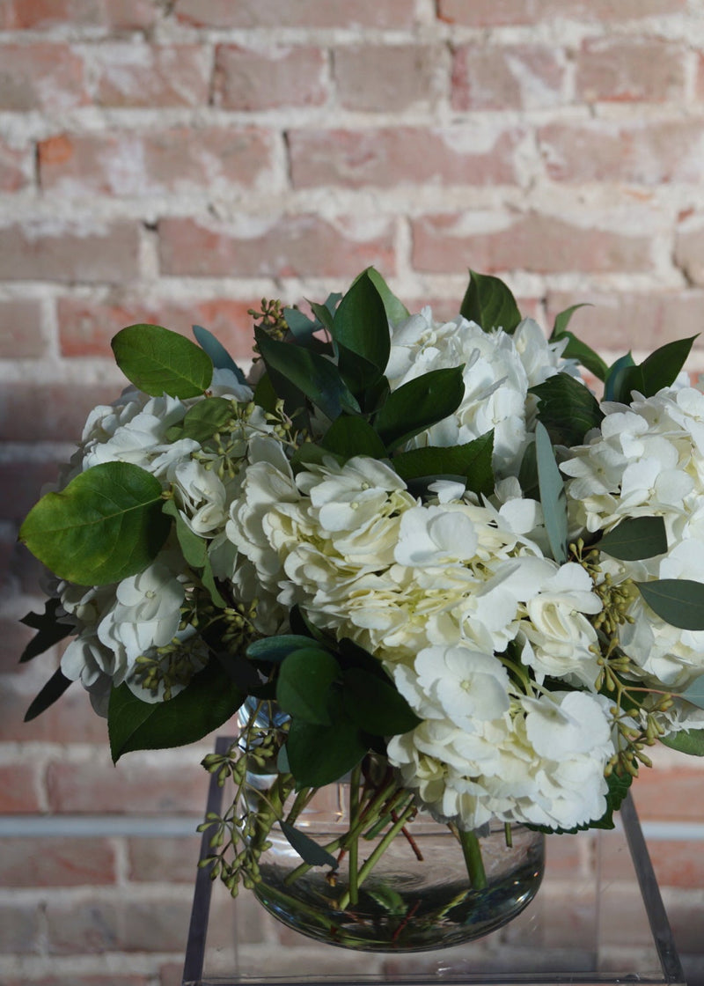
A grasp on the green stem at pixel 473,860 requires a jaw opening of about 1.0 cm.
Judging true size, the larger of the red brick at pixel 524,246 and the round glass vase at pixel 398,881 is the red brick.
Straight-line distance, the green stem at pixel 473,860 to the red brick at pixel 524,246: 61.3 cm.
